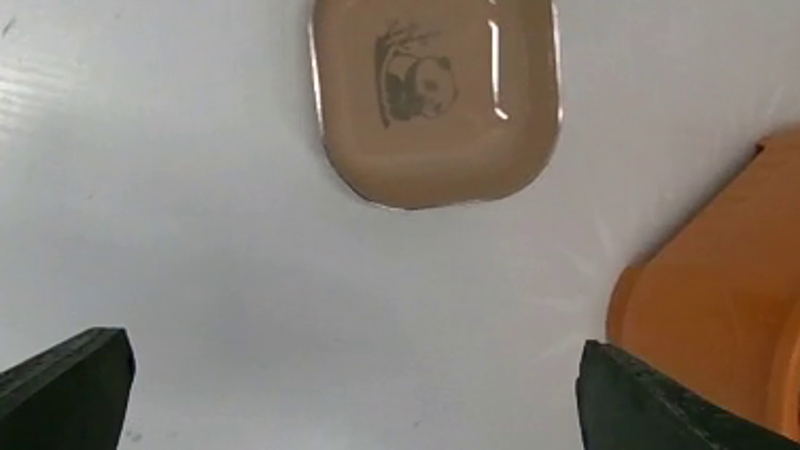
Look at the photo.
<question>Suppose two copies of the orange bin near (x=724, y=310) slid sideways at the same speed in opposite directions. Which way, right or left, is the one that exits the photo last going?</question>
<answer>left</answer>
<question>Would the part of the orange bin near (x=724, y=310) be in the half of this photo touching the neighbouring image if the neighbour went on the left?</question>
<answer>no</answer>
